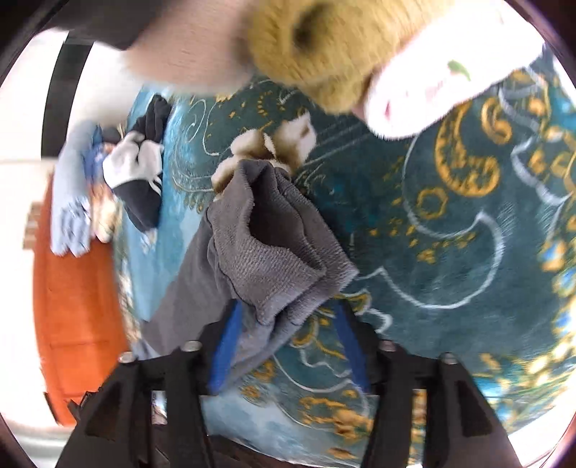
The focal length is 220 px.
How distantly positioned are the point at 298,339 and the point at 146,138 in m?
0.56

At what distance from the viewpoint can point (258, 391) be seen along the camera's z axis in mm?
217

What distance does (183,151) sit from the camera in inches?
13.16

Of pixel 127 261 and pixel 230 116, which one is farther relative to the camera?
pixel 127 261

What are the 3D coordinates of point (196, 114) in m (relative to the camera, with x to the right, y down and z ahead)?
(-0.159, -0.229, 0.309)

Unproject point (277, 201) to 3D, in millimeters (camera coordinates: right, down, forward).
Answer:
(-7, -31, 152)

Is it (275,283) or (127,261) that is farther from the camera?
(127,261)

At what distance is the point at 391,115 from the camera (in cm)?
9.4

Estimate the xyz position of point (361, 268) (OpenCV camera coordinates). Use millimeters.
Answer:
(49, 14, 140)

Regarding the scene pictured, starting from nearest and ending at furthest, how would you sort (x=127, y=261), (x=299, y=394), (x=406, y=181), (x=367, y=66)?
(x=367, y=66) → (x=406, y=181) → (x=299, y=394) → (x=127, y=261)

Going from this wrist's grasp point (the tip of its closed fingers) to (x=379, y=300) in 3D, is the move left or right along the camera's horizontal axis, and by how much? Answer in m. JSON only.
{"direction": "right", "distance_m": 0.059}

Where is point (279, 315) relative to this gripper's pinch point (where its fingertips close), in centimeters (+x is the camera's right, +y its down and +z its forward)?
(-0.7, 1.4, 2.7)

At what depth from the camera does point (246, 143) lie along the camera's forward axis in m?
0.22

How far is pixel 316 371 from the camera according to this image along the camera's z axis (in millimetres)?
166

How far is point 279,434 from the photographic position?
0.20 m

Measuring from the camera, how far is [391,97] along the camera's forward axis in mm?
85

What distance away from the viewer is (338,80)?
0.239 feet

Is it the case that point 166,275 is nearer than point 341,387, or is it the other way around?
point 341,387

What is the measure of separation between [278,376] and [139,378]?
0.552 ft

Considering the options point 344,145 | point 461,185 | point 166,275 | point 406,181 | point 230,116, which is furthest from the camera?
point 166,275

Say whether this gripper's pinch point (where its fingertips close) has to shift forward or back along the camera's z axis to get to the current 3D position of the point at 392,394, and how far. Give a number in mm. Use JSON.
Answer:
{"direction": "back", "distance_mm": 79}

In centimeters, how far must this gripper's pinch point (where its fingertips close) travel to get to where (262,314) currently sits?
2.2

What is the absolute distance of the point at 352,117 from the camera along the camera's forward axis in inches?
5.43

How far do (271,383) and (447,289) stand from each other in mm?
191

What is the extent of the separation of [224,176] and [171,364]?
22.0 cm

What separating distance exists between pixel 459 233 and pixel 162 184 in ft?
1.62

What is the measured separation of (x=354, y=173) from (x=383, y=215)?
0.117 ft
